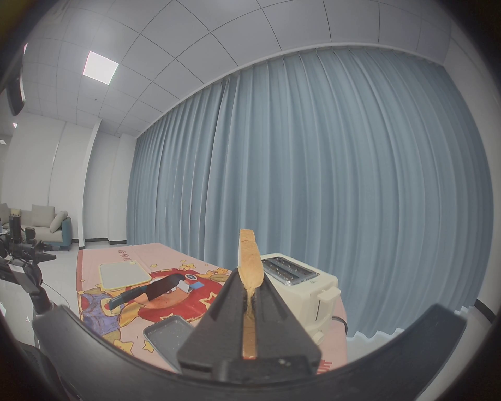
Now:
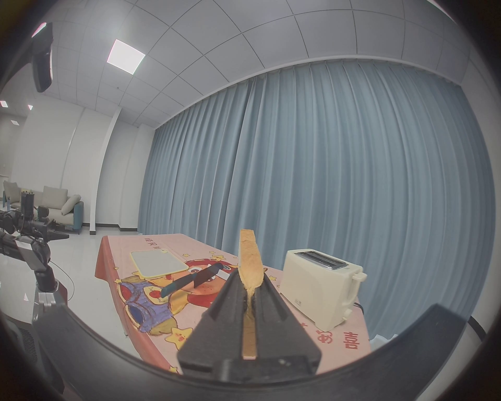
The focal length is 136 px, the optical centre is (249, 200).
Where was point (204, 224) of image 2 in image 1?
[186, 231]
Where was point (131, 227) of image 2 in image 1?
[120, 239]
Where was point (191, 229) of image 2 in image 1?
[175, 236]
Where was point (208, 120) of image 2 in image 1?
[185, 124]
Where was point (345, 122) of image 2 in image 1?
[321, 111]
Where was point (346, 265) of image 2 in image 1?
[315, 275]
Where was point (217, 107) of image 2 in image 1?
[193, 110]
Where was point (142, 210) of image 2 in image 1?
[129, 222]
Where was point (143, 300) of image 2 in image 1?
[97, 311]
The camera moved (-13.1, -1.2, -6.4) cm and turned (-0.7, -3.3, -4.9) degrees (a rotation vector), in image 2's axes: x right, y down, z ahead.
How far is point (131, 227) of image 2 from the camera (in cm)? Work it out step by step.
Match in image 1: (120, 239)
Lens distortion: too large to triangulate
Estimated depth ≈ 285.3 cm
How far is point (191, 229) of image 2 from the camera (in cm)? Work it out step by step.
Match in image 1: (175, 236)
Lens distortion: too large to triangulate
Estimated depth ≈ 171.8 cm
